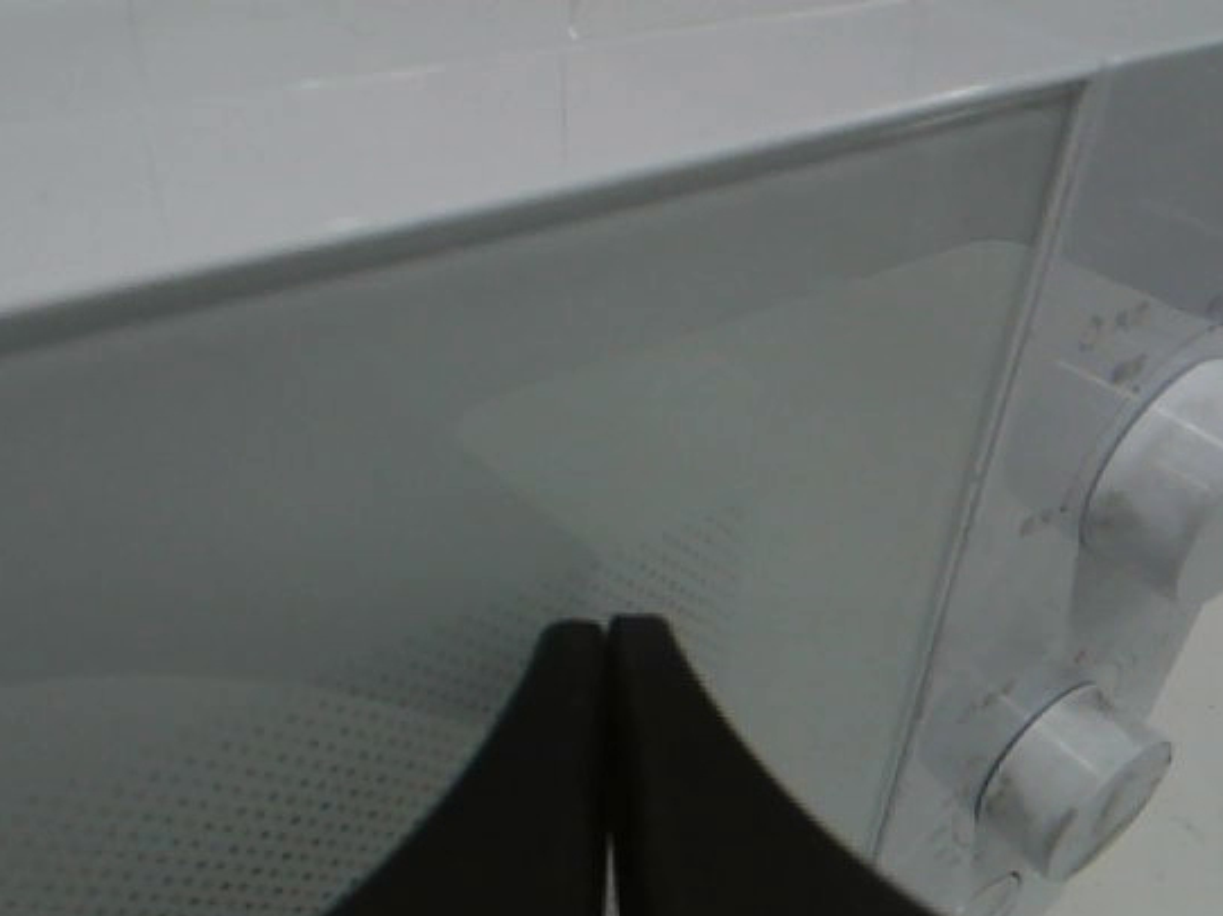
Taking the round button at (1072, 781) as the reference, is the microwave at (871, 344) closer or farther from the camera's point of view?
closer
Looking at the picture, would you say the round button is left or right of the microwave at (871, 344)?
right
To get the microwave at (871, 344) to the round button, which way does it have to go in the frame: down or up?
down
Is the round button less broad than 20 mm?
No.
